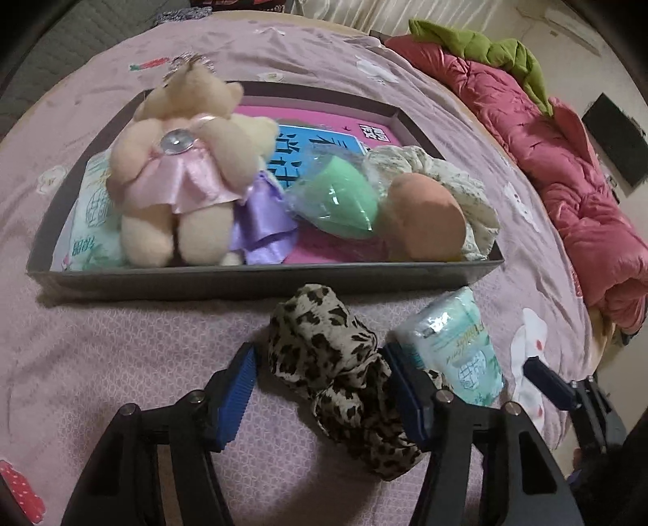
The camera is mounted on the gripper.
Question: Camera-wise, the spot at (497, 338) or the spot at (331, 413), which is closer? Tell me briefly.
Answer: Going with the spot at (331, 413).

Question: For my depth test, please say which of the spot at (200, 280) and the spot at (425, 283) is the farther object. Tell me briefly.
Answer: the spot at (425, 283)

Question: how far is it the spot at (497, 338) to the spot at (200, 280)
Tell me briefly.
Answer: Straight line: 20.4 cm.

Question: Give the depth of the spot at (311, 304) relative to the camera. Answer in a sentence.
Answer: The camera is 9.8 cm from the spot at (311, 304).

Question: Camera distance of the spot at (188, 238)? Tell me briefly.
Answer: Somewhere near 8.6 cm.

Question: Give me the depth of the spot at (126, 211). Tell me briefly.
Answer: Somewhere near 7.4 cm.

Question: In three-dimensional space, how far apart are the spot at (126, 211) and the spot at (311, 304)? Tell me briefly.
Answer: Straight line: 8.6 cm.

